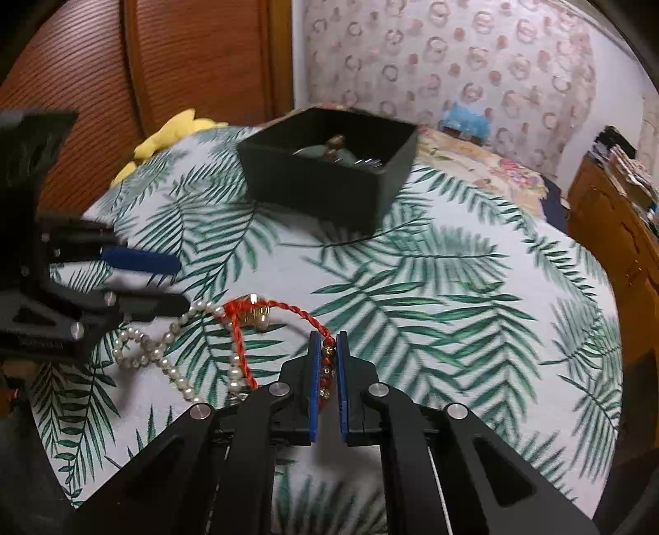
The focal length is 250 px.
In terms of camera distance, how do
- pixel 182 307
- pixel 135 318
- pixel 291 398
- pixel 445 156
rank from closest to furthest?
1. pixel 291 398
2. pixel 135 318
3. pixel 182 307
4. pixel 445 156

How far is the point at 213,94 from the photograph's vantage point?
2.683 feet

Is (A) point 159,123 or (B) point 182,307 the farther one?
(A) point 159,123

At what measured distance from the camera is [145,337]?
0.437 feet

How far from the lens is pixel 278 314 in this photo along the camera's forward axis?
152 mm

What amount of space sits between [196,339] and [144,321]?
4.0cm

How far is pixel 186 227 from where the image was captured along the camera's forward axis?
0.206 m

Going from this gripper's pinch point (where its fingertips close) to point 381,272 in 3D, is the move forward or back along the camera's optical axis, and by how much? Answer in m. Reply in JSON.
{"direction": "forward", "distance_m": 0.042}

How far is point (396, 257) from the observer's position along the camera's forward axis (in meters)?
0.179

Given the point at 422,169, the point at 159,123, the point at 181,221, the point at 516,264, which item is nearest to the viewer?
the point at 516,264

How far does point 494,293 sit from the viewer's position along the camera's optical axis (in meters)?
0.157

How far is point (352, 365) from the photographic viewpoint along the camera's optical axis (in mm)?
96

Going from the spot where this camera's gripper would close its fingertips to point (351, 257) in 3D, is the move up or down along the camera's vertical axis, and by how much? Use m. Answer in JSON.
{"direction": "up", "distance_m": 0.050}

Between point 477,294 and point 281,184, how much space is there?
0.560 feet

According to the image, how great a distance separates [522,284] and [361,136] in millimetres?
217

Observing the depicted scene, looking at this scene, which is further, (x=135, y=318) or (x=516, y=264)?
(x=516, y=264)

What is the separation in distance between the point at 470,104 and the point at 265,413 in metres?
2.102

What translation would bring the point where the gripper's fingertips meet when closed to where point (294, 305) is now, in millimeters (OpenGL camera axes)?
(-21, 20, -17)

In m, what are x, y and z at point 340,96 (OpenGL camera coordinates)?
(0.106, 1.549, -1.776)

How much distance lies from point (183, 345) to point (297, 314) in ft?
0.253

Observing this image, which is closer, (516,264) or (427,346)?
(427,346)

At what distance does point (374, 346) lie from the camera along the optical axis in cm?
13.9

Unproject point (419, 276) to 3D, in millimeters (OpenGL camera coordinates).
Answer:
(63, 1, -167)

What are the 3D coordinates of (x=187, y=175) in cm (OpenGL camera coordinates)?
(-18.1, 13.2, -27.1)

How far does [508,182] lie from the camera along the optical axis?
2.788ft

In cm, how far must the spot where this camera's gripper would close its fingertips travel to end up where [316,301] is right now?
3.6

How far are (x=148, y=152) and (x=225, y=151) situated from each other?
17.61 inches
